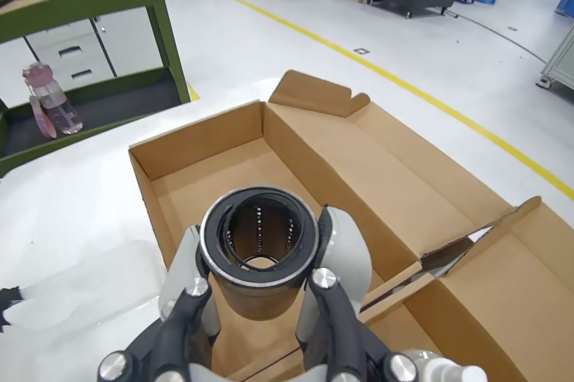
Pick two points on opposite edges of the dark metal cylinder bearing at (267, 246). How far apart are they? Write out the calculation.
Actual size ≈ 5.1 cm
Endpoints: (214, 275), (316, 221)
Size in the image = √((316 − 214)² + (275 − 221)²) = 115 px
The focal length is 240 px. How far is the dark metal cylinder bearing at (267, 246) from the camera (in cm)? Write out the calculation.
Distance = focal length × actual size / size in the image = 240 × 5.1 / 115 = 10.6 cm
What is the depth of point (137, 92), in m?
0.908
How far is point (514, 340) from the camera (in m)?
0.180
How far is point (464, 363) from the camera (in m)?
0.209
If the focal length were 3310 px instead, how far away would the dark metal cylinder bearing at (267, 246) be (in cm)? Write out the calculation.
Distance = focal length × actual size / size in the image = 3310 × 5.1 / 115 = 146.8 cm
